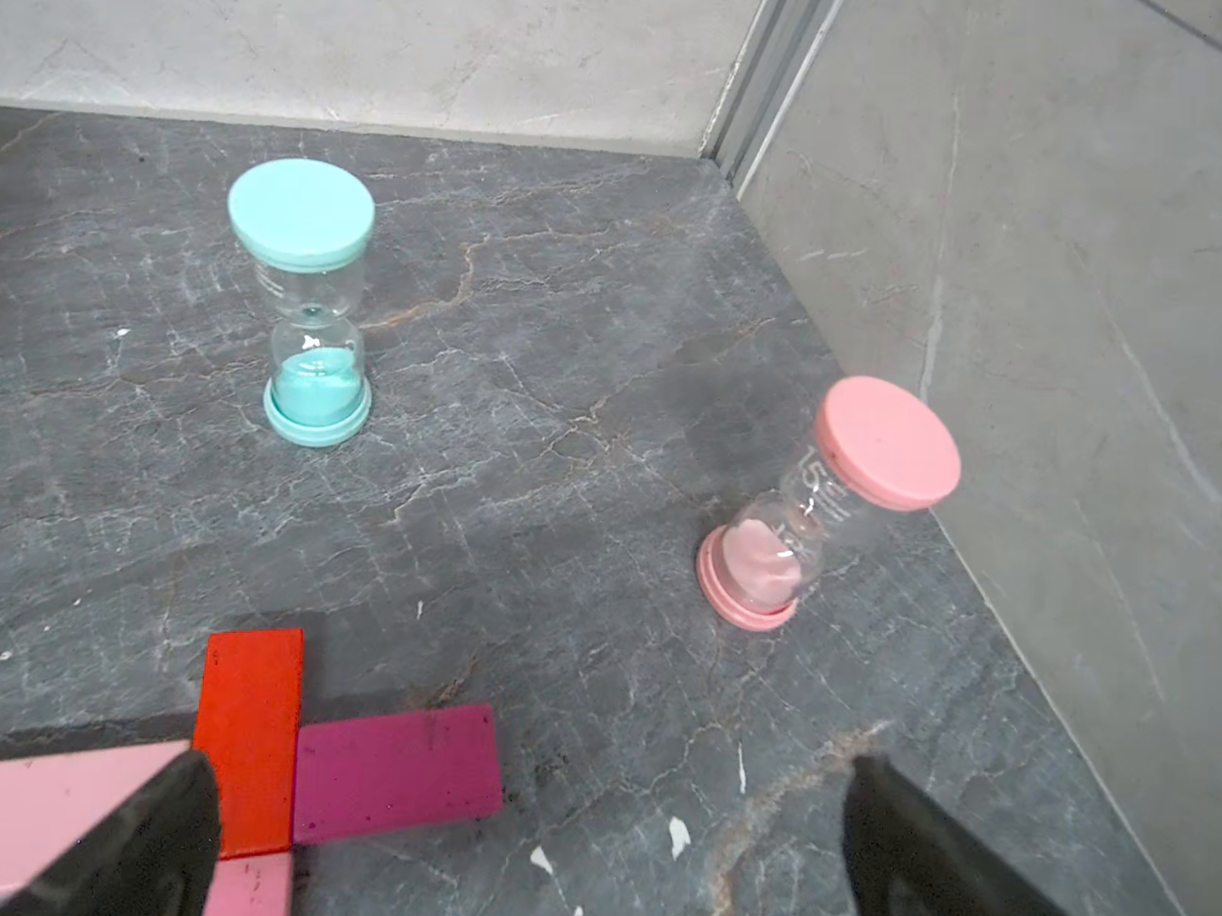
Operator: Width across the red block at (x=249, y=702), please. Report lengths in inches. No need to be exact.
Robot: 1 inch
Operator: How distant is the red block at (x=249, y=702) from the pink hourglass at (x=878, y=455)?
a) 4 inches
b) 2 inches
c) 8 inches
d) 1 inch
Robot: c) 8 inches
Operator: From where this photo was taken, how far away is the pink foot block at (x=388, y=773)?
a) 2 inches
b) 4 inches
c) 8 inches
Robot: c) 8 inches
